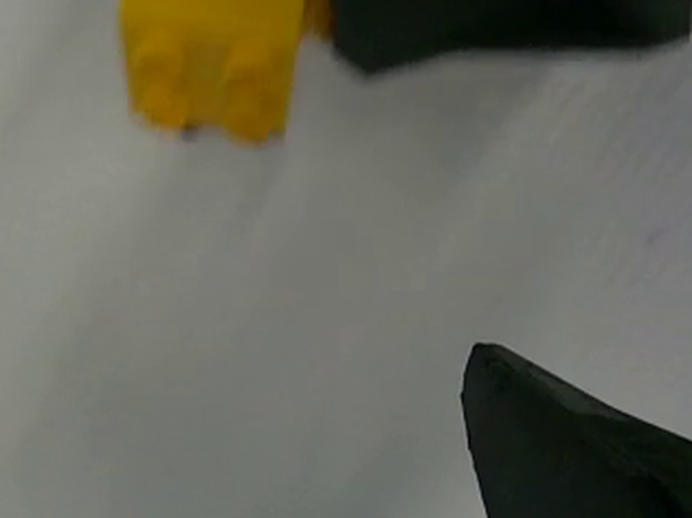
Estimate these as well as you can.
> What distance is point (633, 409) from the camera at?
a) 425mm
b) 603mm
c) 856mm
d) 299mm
d)
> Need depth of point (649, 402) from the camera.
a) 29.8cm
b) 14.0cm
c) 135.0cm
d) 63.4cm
a)
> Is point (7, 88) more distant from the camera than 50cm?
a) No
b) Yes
a)
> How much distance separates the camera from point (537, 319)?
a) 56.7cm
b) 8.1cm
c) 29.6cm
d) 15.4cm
c)
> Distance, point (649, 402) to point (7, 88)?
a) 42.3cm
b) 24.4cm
b)
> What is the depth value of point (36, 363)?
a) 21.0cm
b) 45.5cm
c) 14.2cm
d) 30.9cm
d)
